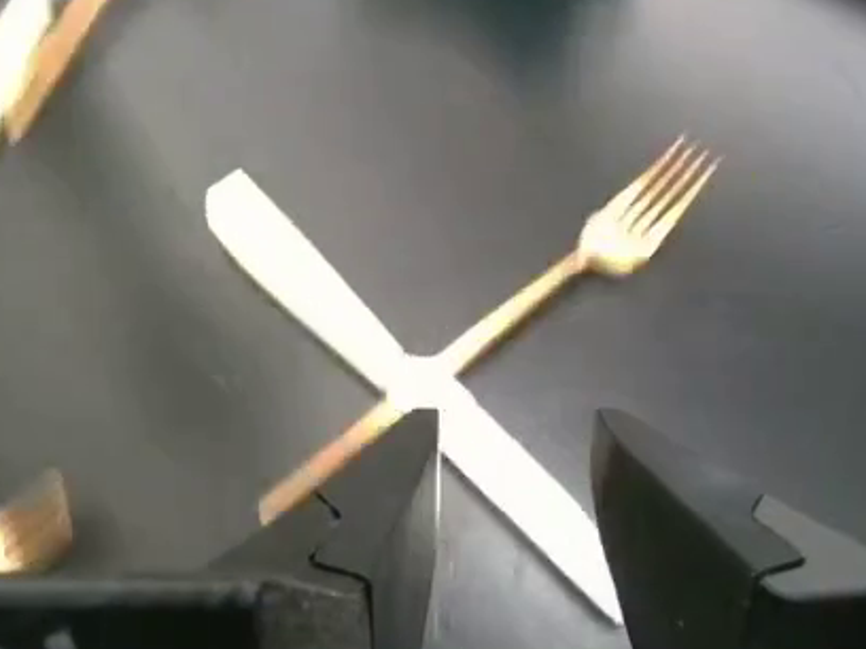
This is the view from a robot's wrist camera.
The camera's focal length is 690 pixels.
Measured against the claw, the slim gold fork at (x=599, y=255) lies right.
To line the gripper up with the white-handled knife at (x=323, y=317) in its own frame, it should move 6.3 cm left and 3.9 cm down.
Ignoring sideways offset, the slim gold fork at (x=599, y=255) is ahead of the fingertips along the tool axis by 17.9 cm.
